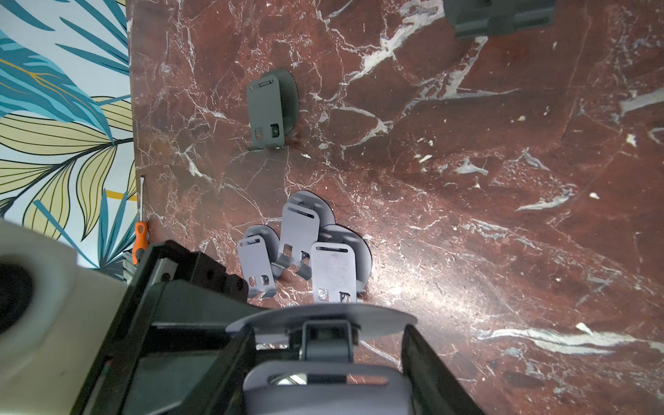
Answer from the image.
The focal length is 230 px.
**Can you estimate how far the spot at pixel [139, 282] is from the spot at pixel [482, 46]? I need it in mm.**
Approximately 296 mm.

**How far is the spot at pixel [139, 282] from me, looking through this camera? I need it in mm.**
122 mm, roughly.

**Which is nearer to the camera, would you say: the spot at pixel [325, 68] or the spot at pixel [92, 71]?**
The spot at pixel [325, 68] is in front.

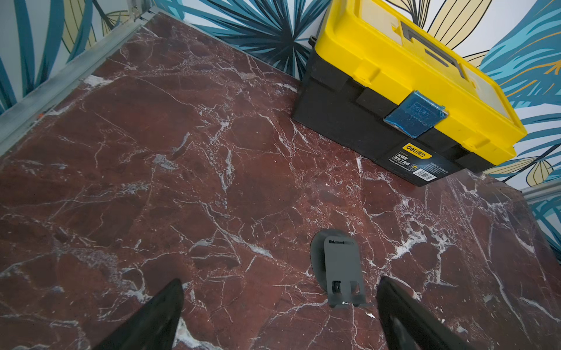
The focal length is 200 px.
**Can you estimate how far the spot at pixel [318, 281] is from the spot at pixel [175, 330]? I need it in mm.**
Approximately 220 mm.

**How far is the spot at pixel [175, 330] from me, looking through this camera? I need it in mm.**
88 mm, roughly.

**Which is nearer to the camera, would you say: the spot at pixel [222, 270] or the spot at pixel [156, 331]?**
The spot at pixel [156, 331] is in front.

